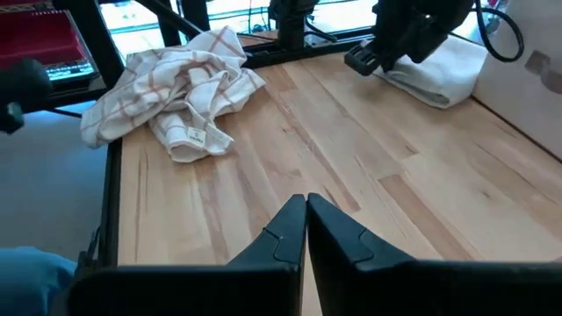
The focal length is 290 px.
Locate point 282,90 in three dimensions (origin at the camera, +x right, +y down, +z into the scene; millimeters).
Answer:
(4, -128, 537)

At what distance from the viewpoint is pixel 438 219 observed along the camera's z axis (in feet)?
1.064

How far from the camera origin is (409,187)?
360mm

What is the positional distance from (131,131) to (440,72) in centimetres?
53.6

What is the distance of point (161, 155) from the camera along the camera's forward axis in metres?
0.414

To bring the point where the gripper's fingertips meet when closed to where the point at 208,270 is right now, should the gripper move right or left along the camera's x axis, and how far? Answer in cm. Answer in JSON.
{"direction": "left", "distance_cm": 1.9}

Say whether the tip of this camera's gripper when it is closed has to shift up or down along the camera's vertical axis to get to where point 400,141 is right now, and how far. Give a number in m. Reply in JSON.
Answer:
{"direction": "up", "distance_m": 0.044}

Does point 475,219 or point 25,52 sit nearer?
point 475,219

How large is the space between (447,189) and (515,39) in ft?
0.800

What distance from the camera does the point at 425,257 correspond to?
29.2 centimetres

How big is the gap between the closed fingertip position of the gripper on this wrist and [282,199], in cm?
24.4

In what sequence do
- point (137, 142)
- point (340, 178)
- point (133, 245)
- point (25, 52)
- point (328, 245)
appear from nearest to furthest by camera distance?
point (328, 245) → point (133, 245) → point (340, 178) → point (137, 142) → point (25, 52)

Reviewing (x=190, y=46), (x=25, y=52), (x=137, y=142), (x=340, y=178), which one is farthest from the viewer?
(x=25, y=52)

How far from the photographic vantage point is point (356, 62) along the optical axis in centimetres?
47.6

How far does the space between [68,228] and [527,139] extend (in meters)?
0.636

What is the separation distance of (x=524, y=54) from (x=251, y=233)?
0.443 metres

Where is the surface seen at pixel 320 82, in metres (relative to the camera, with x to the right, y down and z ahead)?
(0.080, -0.150, 0.555)

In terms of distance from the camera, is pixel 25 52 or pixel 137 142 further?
pixel 25 52

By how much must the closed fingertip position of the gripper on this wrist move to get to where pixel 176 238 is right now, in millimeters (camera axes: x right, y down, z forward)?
(-126, 70, 206)

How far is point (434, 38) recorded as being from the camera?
0.432 metres

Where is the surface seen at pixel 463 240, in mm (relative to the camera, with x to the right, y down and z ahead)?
(198, 88, 305)

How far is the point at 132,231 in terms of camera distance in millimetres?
323

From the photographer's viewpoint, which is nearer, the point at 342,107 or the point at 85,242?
the point at 85,242

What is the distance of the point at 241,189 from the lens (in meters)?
0.365

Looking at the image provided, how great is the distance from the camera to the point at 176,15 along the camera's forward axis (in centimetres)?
47.6

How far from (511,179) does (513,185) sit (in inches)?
0.43

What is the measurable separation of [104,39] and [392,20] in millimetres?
465
